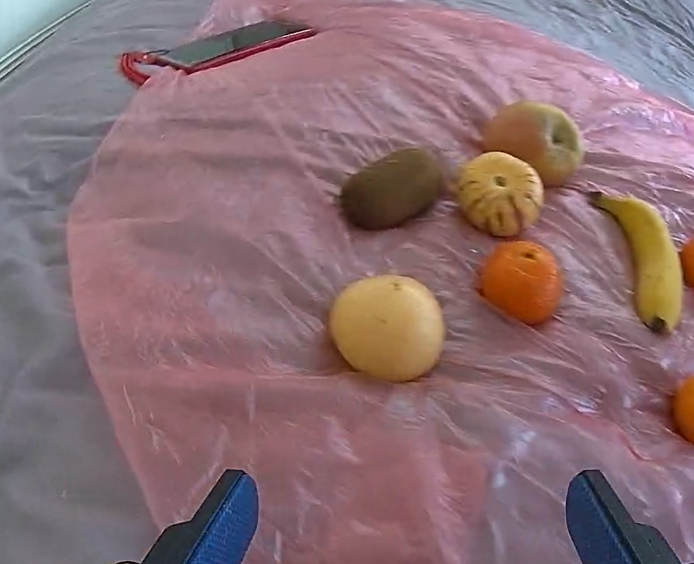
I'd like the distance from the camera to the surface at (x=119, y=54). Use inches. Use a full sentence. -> The surface at (x=119, y=54) has a depth from the camera of 16.6 in.
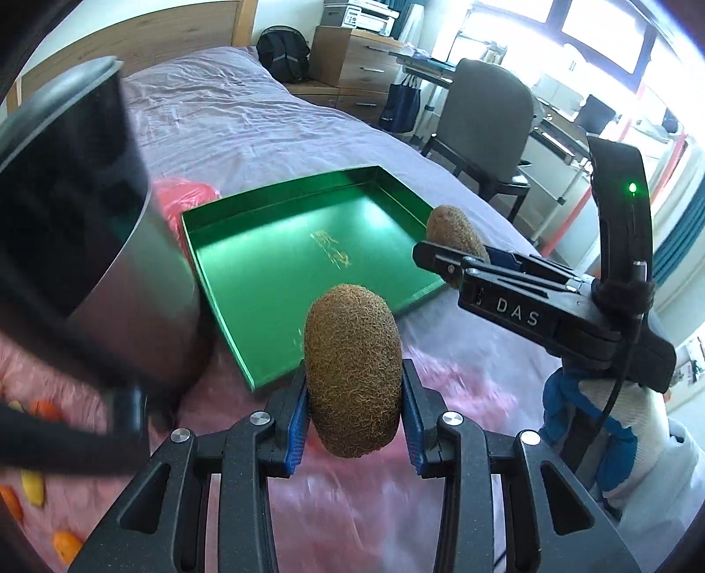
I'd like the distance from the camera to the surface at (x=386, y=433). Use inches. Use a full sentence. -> The surface at (x=386, y=433) has a depth from the camera of 3.6 in.
